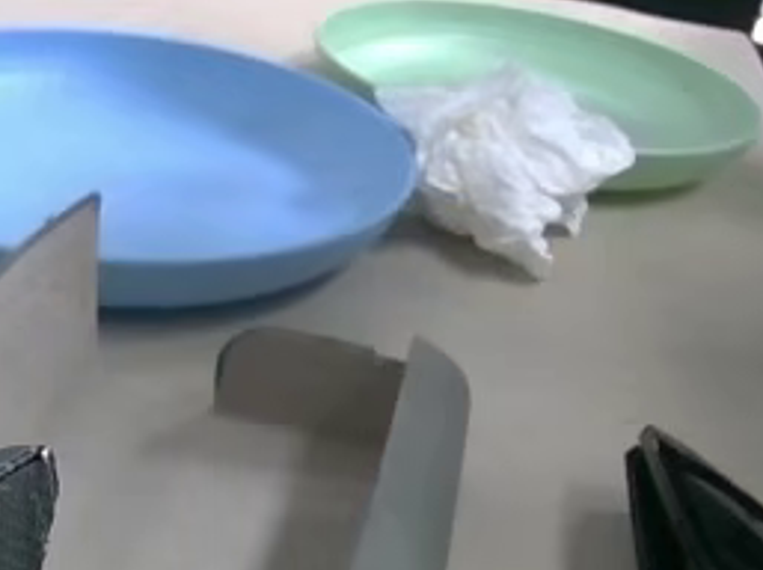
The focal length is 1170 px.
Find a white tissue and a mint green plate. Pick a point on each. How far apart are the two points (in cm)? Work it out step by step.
White tissue: pixel (512, 155), depth ≈ 34.4 cm
Mint green plate: pixel (690, 123), depth ≈ 48.5 cm
Offset in the image plane ≈ 10.3 cm
Depth offset = 48.5 - 34.4 = 14.1 cm
Total distance = √(offset in the image plane² + depth offset²) = √(10.3² + 14.1²) = 17.5 cm
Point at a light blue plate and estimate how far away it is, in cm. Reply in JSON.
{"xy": [241, 176], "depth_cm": 37.3}
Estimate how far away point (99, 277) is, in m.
0.26
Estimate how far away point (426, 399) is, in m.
0.22
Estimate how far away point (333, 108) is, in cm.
38.4
